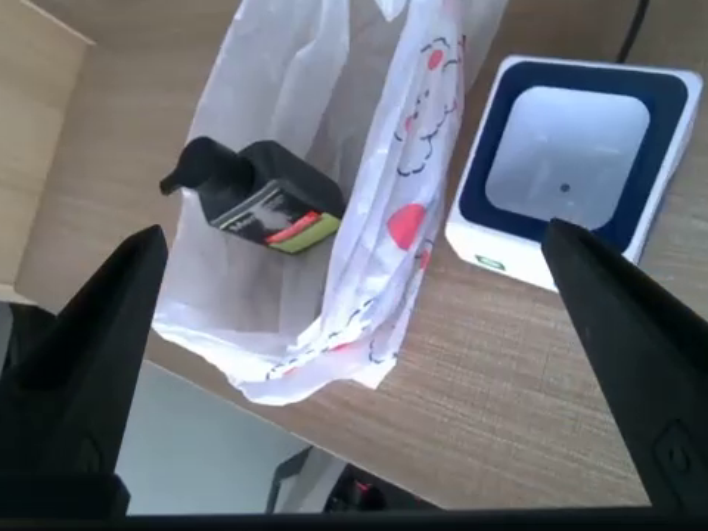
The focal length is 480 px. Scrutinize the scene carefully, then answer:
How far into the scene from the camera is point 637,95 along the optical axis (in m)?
0.228

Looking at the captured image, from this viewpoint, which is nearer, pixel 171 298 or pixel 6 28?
pixel 171 298

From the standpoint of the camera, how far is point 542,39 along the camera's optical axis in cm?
31.3

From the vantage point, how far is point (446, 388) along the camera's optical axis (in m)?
0.291

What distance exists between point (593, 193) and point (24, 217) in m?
0.601

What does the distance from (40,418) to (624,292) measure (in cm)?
10.4

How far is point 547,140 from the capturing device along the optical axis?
241mm

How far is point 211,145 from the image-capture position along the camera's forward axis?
27.9 centimetres

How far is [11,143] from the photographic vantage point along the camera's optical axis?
521 millimetres

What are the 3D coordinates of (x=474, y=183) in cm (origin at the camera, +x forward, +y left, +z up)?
(25.2, -6.1, 4.2)

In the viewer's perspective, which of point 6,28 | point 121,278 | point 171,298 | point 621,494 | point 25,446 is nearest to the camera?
point 25,446

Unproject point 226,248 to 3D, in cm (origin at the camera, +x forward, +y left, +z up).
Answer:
(37.0, 10.0, 1.3)

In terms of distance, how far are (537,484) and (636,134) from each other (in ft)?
0.594

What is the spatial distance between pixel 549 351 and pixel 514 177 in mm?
99

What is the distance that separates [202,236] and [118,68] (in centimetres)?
27.3

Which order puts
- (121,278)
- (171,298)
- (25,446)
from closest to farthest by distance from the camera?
1. (25,446)
2. (121,278)
3. (171,298)

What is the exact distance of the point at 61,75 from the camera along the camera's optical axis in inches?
21.36

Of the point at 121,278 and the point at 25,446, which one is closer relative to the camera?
the point at 25,446

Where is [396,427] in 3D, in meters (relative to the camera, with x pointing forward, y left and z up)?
(0.299, -0.025, -0.099)

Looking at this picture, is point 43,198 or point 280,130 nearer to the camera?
point 280,130

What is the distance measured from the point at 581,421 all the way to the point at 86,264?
17.32 inches

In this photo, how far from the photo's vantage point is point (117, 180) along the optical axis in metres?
0.462

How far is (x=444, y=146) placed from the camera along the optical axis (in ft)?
0.881
